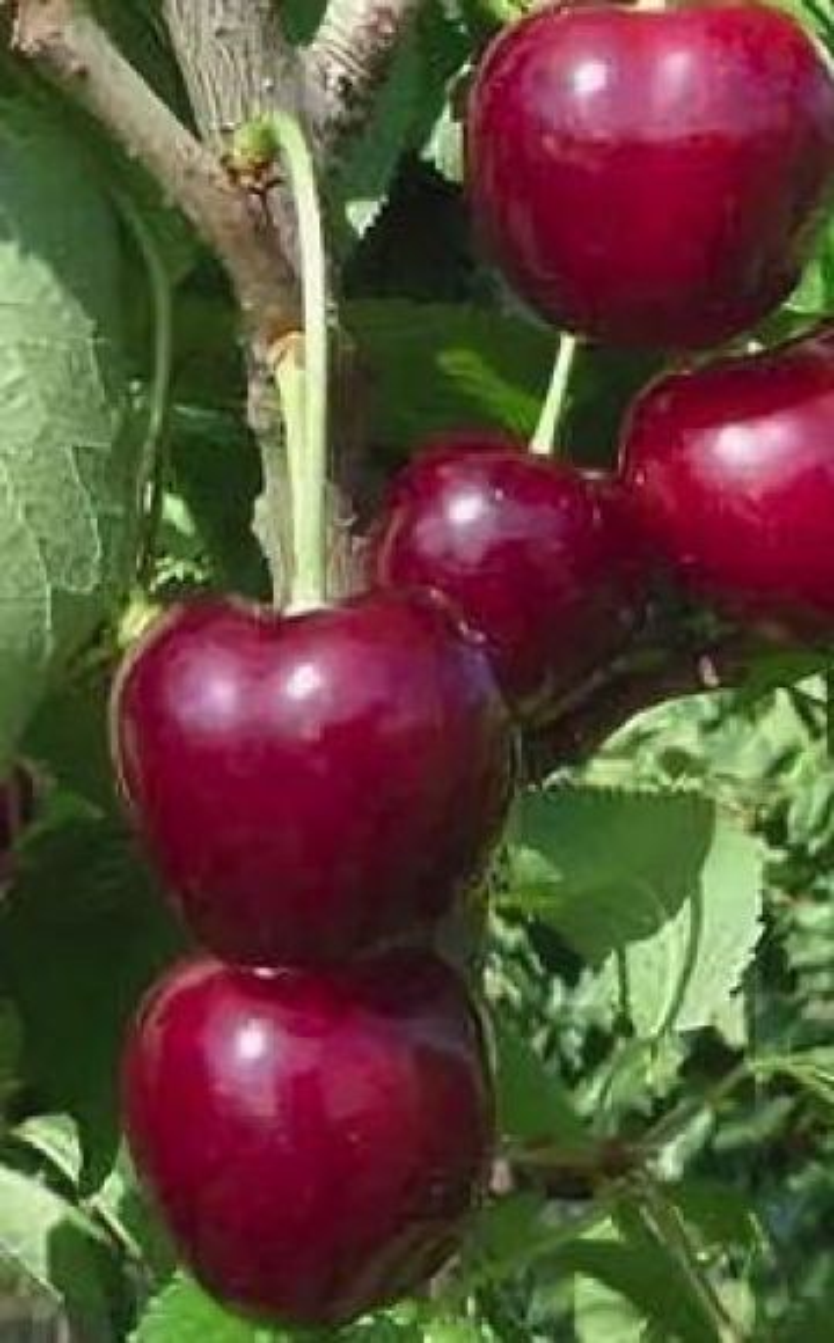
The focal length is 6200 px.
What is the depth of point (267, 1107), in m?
0.412
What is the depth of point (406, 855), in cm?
40.1
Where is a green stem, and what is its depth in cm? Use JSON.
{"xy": [304, 380], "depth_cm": 40.4}
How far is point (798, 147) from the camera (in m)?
0.415
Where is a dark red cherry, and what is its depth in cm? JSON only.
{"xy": [313, 769], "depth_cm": 39.9}
